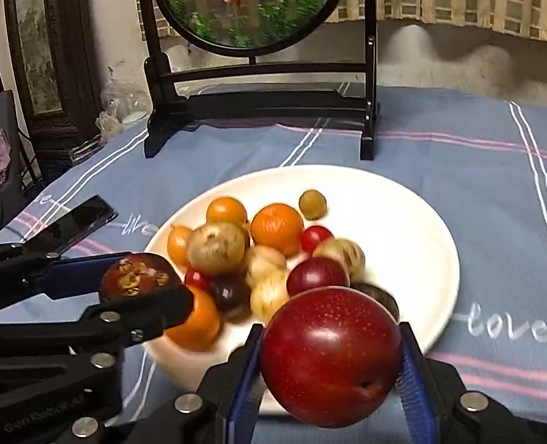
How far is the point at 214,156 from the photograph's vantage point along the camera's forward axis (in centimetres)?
48.2

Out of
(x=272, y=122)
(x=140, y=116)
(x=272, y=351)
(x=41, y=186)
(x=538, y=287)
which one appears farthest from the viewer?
(x=41, y=186)

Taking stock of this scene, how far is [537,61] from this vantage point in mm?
772

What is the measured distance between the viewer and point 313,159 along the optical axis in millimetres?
458

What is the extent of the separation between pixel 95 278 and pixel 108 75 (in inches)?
65.04

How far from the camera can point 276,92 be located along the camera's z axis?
0.51 meters

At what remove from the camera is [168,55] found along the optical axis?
131.1 cm

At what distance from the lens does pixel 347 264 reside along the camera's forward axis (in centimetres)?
24.4

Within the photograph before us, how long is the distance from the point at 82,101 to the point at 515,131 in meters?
1.59

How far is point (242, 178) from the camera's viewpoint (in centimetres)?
37.2

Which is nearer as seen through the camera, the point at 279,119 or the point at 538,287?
the point at 538,287

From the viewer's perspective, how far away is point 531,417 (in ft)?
0.52

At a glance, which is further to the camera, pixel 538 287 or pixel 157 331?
pixel 538 287

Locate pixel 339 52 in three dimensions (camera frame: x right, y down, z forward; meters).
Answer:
(0.189, -0.530, 1.038)

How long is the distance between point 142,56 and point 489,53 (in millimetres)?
1300

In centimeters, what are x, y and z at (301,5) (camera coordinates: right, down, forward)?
(2.7, -28.5, 42.2)

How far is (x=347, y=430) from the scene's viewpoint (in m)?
0.19

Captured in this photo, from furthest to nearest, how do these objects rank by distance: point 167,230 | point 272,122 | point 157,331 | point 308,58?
point 308,58 → point 272,122 → point 167,230 → point 157,331

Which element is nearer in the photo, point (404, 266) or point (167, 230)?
point (404, 266)

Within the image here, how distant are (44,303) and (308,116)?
415 millimetres

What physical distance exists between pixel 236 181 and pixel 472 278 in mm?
240

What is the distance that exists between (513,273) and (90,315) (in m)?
0.29

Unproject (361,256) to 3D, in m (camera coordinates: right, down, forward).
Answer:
(0.063, 0.024, 0.255)
